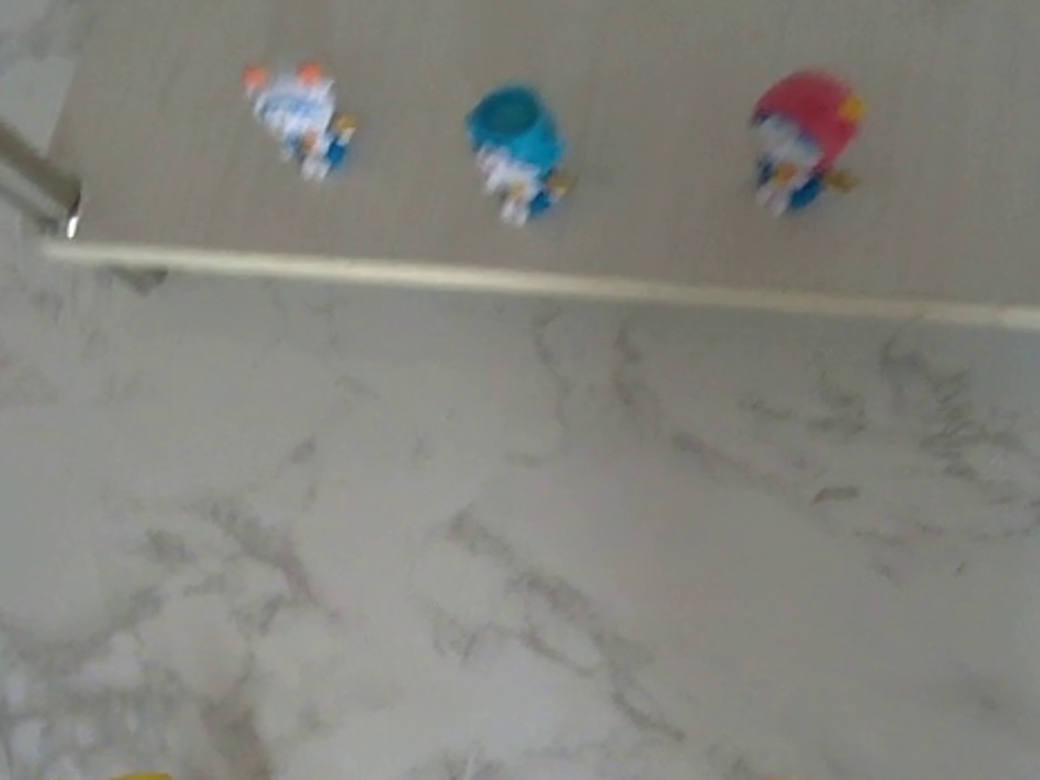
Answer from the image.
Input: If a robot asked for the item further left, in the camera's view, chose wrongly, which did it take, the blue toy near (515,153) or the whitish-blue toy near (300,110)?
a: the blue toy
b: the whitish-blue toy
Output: a: the blue toy
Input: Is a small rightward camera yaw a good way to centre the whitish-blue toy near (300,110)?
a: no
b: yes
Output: a: no
